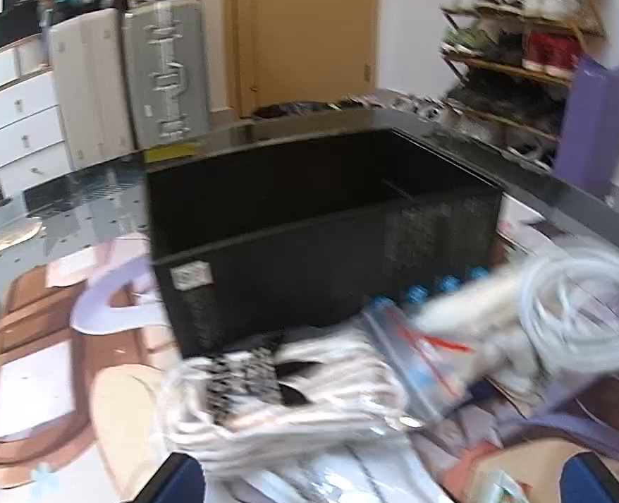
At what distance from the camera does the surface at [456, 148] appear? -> 51.6 cm.
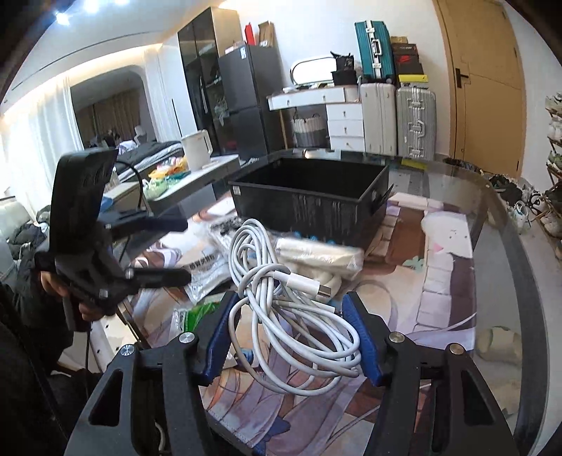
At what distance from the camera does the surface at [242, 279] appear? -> 10.8 cm.
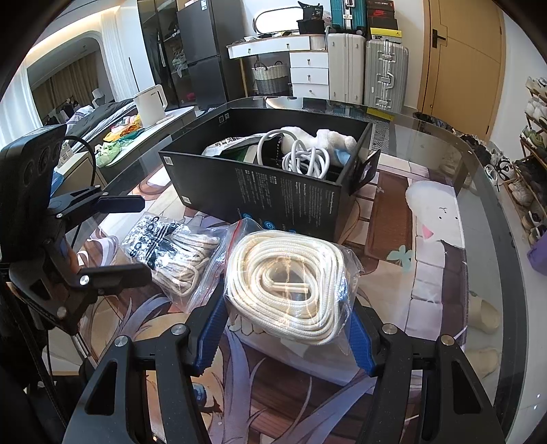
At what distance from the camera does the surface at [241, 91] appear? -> 203.4 cm.
